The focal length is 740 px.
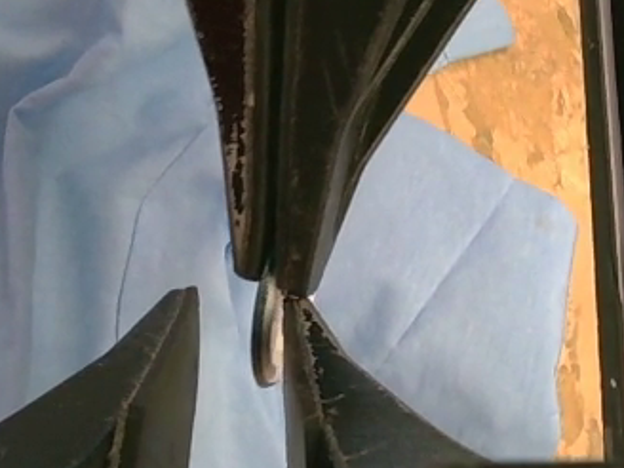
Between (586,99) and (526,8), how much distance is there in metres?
0.07

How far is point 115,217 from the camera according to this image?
0.803ft

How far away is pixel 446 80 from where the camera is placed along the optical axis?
369 millimetres

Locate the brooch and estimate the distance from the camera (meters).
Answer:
[267, 333], 0.145 meters

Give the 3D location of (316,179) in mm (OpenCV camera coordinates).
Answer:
(1, -9, 124)

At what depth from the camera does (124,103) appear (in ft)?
0.86

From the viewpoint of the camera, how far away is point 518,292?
28.4 cm

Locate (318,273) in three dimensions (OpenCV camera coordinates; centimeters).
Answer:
(0.1, 0.7, 14.5)

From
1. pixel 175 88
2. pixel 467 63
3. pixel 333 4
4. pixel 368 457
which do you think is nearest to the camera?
pixel 368 457

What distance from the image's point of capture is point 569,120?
0.42 m

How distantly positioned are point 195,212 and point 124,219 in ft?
0.08

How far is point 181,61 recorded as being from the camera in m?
0.27

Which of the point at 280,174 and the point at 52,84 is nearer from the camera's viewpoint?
the point at 280,174

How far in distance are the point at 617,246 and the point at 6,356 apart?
0.33 meters

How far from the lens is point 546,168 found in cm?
39.8

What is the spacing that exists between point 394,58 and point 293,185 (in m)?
0.03

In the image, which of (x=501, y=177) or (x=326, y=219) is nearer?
(x=326, y=219)

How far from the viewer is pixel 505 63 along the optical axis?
0.40m
